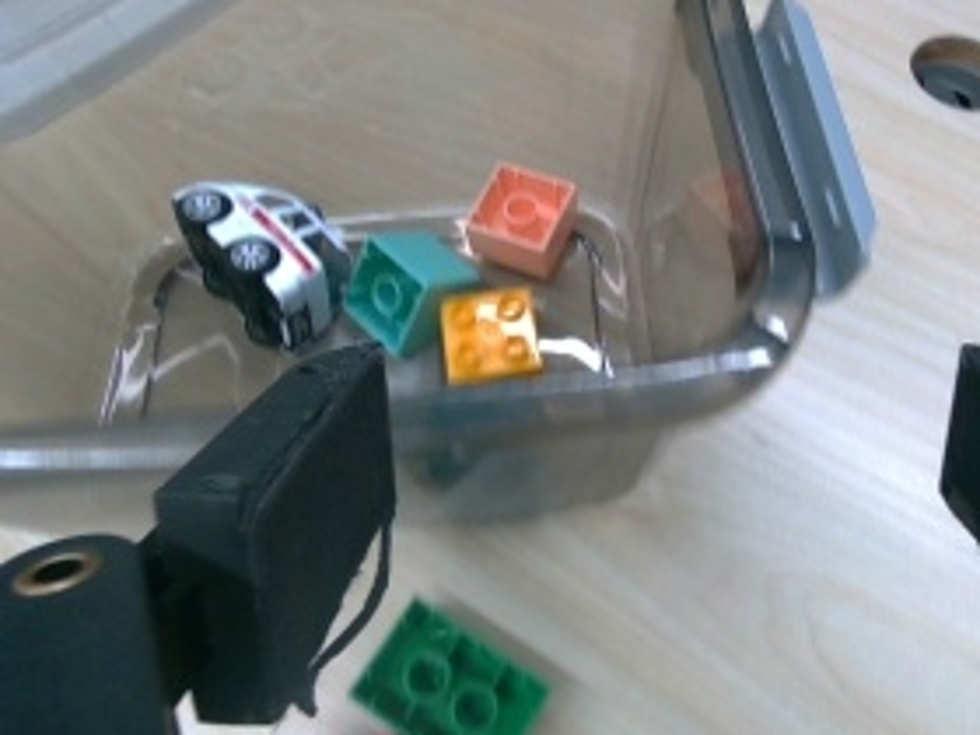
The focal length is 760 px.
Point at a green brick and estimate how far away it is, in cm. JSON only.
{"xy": [449, 687], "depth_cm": 21.3}
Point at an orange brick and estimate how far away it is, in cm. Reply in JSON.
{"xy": [491, 334], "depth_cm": 25.9}
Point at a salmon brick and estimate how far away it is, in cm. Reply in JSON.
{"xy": [523, 218], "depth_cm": 28.6}
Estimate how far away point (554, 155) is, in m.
0.317
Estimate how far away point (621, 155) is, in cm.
28.7
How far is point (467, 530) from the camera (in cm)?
25.3
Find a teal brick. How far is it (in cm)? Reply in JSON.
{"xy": [411, 288], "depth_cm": 26.7}
